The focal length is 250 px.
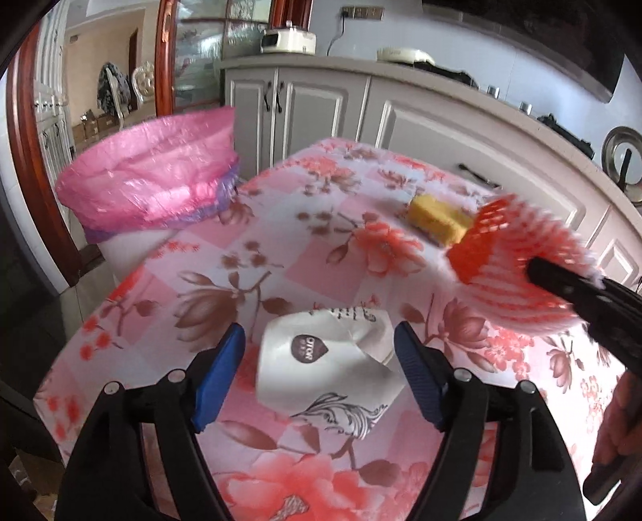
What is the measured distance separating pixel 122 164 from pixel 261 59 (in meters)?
0.876

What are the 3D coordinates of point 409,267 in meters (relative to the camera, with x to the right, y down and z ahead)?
(0.079, 0.003, 0.211)

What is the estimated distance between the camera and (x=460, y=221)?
22.6cm

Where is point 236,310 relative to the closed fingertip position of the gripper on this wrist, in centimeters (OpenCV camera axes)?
(-5.8, -0.3, 3.1)

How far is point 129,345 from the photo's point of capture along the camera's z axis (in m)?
0.126

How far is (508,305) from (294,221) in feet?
0.649

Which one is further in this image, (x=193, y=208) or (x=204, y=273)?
(x=193, y=208)

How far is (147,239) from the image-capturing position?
0.199m

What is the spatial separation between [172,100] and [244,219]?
3.746 feet

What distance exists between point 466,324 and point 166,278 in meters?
0.244

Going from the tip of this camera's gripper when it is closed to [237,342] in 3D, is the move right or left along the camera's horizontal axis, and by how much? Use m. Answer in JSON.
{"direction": "left", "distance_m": 0.038}

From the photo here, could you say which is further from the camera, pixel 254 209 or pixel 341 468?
pixel 254 209

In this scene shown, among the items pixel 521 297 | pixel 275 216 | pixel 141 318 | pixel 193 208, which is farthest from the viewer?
pixel 275 216

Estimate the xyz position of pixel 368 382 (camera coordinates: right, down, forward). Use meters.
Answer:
(0.021, 0.052, 0.098)

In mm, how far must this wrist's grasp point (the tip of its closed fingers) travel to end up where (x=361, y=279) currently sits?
76

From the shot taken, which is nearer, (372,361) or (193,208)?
(372,361)

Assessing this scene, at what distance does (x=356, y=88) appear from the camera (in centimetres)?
58.4

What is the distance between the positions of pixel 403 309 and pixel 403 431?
0.090 m

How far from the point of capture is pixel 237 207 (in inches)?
9.76

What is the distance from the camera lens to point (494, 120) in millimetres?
400

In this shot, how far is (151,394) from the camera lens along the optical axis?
0.064m

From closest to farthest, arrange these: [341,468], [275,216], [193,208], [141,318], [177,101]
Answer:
1. [341,468]
2. [141,318]
3. [193,208]
4. [275,216]
5. [177,101]

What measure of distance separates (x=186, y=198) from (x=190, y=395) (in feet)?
0.638

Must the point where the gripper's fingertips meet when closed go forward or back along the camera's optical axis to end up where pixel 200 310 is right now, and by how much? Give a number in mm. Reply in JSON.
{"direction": "forward", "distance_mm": 26}

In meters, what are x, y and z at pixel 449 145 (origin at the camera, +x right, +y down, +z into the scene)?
(0.328, -0.302, 0.519)

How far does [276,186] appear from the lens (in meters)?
0.288

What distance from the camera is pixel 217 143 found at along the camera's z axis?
0.213 m
